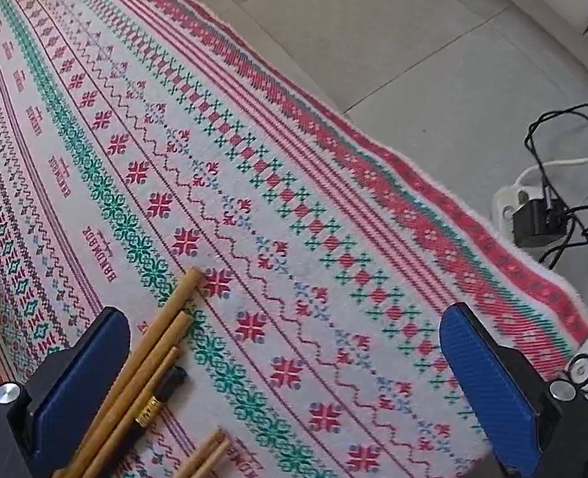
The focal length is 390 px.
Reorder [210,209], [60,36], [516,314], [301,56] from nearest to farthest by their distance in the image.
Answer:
[516,314], [210,209], [60,36], [301,56]

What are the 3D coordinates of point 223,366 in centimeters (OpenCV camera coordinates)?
(-3.5, 6.4, 18.4)

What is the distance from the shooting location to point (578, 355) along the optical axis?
0.157 meters

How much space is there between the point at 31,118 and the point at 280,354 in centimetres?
26.6

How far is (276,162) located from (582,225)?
1.352ft

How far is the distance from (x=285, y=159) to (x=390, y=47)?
41.0cm

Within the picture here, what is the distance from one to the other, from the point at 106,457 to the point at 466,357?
7.75 inches

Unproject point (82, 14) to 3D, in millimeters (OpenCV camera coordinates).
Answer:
(-197, -205, 277)

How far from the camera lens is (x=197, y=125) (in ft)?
0.708

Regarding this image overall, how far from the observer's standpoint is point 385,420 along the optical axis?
16.4cm

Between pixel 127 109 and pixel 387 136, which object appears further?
pixel 387 136

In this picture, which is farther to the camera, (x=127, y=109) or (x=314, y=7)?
(x=314, y=7)

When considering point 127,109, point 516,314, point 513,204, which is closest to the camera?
point 516,314

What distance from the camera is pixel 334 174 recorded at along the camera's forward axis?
0.194 meters

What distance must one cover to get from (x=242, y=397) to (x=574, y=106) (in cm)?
56.7

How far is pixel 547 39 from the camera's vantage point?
1.510 feet

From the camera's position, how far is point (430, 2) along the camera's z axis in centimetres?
51.1

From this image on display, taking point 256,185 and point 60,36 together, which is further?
point 60,36

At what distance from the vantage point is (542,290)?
0.559ft

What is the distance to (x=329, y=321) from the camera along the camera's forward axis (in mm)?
178

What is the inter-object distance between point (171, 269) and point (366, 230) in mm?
103

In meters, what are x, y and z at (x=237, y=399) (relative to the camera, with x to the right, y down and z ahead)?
(-0.027, 0.079, 0.178)

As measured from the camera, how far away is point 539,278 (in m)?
0.175
